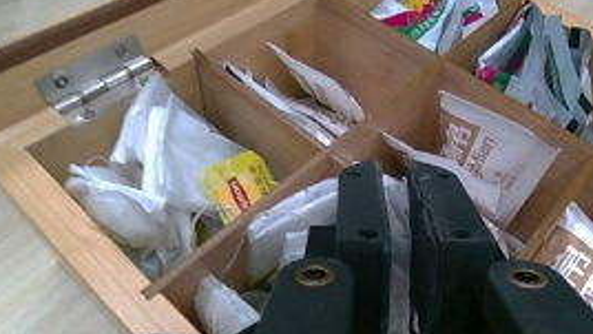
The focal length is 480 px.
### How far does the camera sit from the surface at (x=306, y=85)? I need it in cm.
22

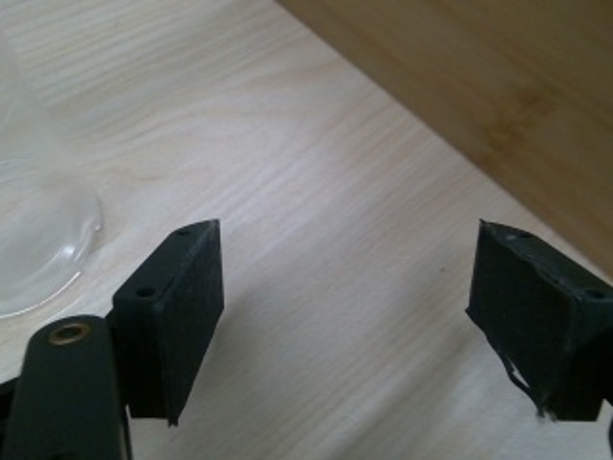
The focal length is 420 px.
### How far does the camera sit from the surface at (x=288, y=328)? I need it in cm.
11

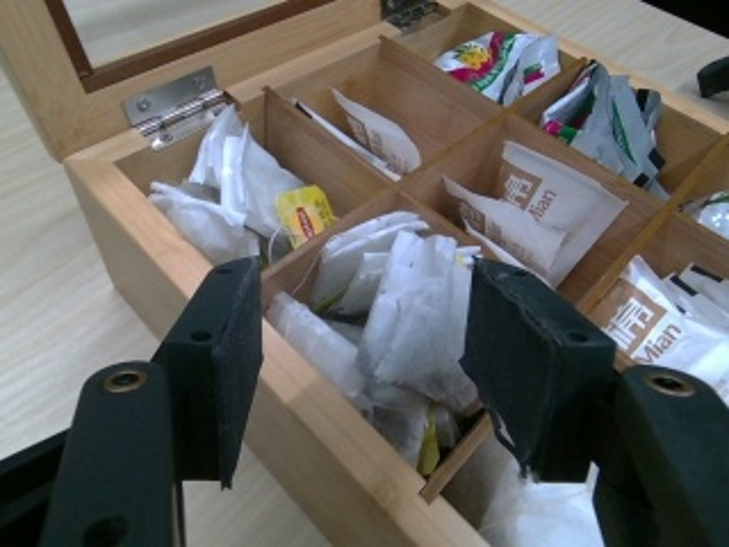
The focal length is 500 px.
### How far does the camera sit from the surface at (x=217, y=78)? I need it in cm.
19

